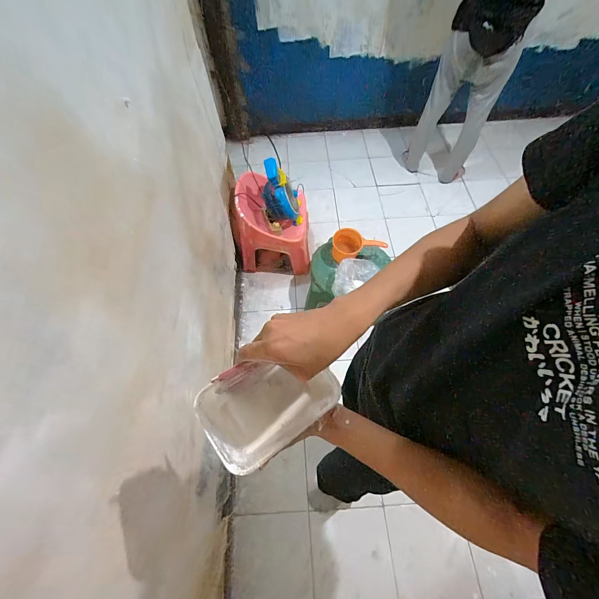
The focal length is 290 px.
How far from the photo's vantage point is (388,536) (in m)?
1.123

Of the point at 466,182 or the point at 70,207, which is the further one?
the point at 466,182

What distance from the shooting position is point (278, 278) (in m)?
1.655

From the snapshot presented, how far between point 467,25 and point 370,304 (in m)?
1.814

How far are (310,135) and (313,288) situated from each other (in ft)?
4.656

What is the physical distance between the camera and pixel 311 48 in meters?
1.777

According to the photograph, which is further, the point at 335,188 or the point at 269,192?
the point at 335,188

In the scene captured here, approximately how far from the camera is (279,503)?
1.136 meters

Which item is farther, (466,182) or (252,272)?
(466,182)

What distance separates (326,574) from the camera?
105.6 cm

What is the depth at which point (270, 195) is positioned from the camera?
1317 mm

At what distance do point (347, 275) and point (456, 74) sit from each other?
137.6cm

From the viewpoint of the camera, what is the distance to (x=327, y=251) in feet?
4.494

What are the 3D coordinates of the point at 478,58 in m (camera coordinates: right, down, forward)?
(0.942, -1.270, 1.504)

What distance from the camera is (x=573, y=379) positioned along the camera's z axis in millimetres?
201

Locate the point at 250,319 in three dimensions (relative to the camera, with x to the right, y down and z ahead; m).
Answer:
(-0.260, 0.108, 1.500)

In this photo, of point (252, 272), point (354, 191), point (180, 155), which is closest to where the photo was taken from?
point (180, 155)

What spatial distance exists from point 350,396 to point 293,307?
111.8 centimetres

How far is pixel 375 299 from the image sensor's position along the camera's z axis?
327 millimetres

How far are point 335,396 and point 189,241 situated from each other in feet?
2.491

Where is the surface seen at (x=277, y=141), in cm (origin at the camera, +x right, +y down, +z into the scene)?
(-16.6, -117.1, 211.5)

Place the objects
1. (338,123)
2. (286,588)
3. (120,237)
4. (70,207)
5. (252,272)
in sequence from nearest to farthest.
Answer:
(70,207)
(120,237)
(286,588)
(252,272)
(338,123)

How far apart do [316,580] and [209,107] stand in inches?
70.94
